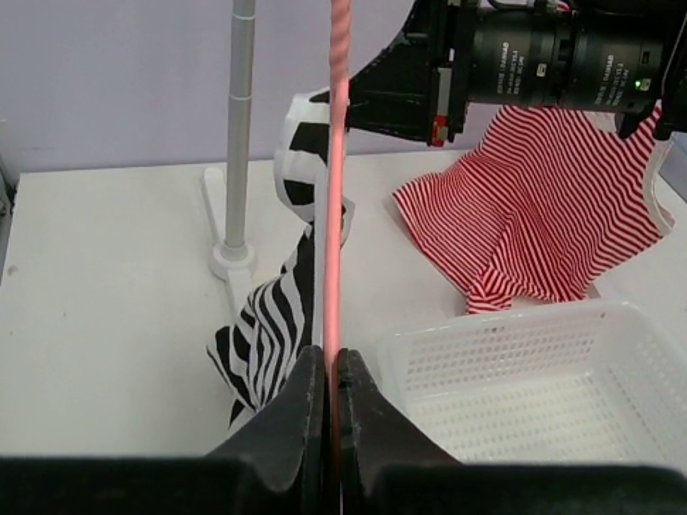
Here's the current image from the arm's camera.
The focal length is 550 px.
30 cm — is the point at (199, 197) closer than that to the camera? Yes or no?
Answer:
no
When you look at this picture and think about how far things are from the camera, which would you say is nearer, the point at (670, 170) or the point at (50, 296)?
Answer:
point at (50, 296)
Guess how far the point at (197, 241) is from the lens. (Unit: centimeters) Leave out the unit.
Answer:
77.3
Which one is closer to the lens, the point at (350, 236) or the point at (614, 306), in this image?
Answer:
point at (614, 306)
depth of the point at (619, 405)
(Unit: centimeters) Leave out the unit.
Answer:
65.8
